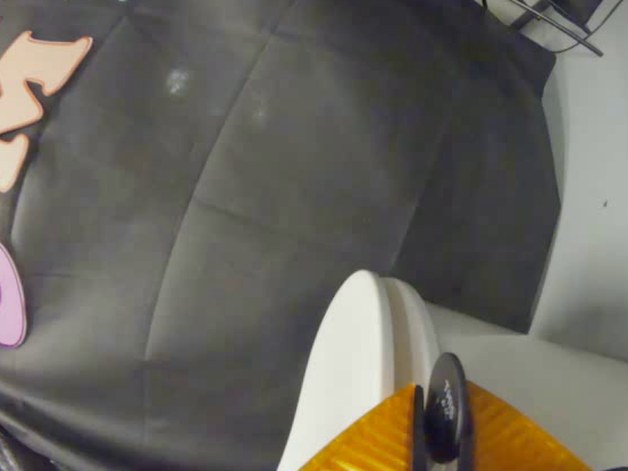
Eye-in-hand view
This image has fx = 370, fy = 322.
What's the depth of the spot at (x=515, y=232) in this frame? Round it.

29 in

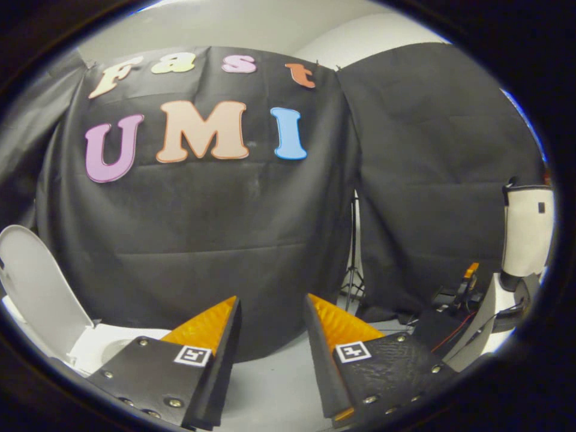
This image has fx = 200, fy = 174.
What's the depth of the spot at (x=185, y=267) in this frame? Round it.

27 in

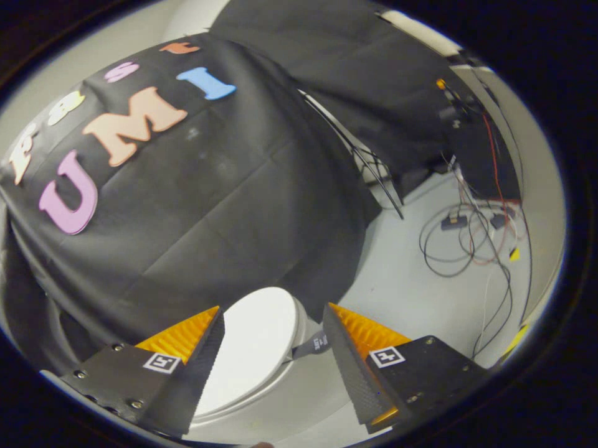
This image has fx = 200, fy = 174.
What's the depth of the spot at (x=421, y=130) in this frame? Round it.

32 in

